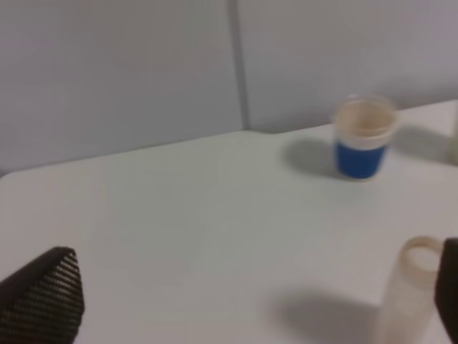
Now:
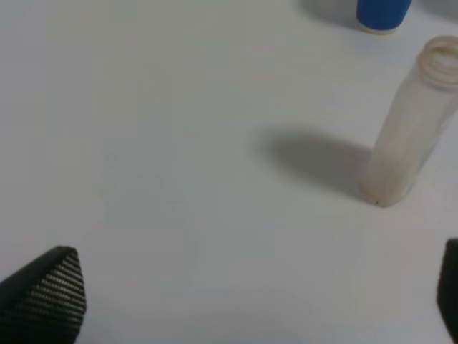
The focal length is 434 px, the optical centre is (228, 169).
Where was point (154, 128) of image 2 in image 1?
[142, 324]
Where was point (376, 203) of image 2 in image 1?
out of view
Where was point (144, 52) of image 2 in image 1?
[124, 234]
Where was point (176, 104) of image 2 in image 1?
[160, 292]
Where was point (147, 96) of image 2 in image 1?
[131, 286]
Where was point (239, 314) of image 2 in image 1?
out of view
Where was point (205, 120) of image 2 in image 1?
[191, 307]
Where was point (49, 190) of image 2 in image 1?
out of view
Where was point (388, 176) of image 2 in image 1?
out of view
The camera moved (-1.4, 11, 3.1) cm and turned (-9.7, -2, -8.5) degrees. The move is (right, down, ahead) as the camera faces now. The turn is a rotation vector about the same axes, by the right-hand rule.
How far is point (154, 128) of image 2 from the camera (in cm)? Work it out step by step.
Match in image 1: (142, 324)
Lens distortion: small
Without the rotation = (142, 324) rotated by (9.7, 2, 8.5) degrees = (145, 232)
Disparity in y = 232 - 128 = 104 px
Pixels from centre = 232 - 169 = 63 px
Depth = (focal length * move down - pixels from centre * move ahead) / disparity = (434 * 11 - 63 * 3.1) / 104 = (4774 - 195.3) / 104 = 4578.7 / 104 = 44.0 cm
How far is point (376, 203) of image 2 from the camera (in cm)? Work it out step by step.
Match in image 1: out of view, so can't triangulate
Depth ≈ 38.3 cm
